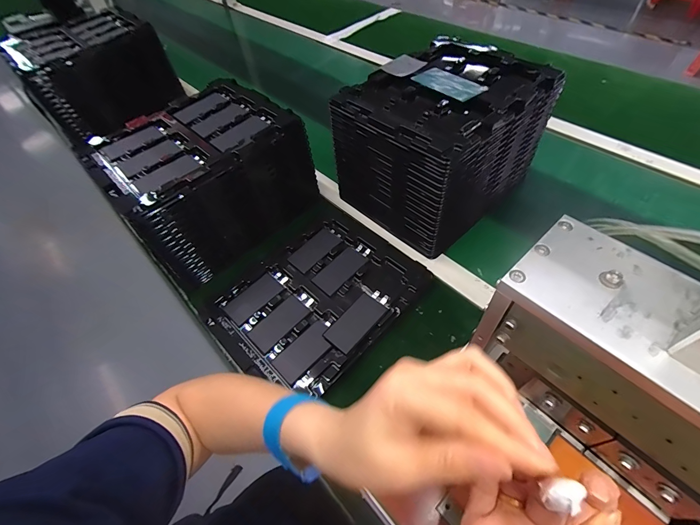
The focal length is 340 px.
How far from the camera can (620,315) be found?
0.20 metres

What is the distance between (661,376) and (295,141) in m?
0.49

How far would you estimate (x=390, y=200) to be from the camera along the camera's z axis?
0.52 m

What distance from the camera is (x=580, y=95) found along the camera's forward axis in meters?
0.82

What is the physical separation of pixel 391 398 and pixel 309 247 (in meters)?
0.38

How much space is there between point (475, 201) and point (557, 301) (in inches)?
13.36

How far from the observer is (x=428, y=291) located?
0.48 metres

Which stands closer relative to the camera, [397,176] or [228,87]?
[397,176]

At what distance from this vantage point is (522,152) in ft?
1.77

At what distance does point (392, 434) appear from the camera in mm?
188

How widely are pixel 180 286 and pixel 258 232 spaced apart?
5.77 inches

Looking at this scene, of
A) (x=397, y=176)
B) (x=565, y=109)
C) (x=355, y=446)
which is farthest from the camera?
(x=565, y=109)

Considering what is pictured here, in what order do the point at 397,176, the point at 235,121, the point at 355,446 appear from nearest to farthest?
1. the point at 355,446
2. the point at 397,176
3. the point at 235,121

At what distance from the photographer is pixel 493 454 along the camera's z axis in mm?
160

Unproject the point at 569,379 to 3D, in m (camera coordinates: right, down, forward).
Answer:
(0.149, 0.079, 0.229)

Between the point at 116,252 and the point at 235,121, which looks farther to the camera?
the point at 235,121

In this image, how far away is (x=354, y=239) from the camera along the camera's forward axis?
1.777 ft

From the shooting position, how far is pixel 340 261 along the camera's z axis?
0.52 meters

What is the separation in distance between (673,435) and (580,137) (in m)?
0.64

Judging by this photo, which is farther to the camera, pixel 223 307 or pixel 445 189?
pixel 223 307

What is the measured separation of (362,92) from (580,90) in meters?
0.64

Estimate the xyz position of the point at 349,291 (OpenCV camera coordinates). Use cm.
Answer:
(-0.1, 4.1, 49.0)

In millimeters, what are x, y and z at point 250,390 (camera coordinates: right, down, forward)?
(-96, 123, 326)
